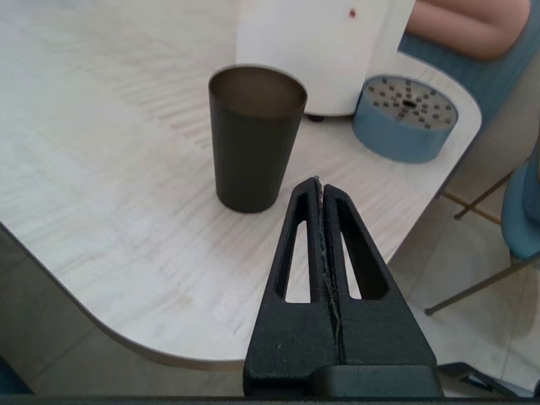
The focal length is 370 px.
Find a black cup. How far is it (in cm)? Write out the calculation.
Pixel: (259, 97)
Edges: (257, 66), (257, 211)
Size in the image = 211 − 66 = 145 px
Real size ≈ 13.6 cm
Distance = focal length × real size ÷ size in the image = 370 × 13.6 ÷ 145 = 34.7 cm
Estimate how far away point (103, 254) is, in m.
0.312
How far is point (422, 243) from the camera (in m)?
1.442
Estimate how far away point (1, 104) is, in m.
0.434
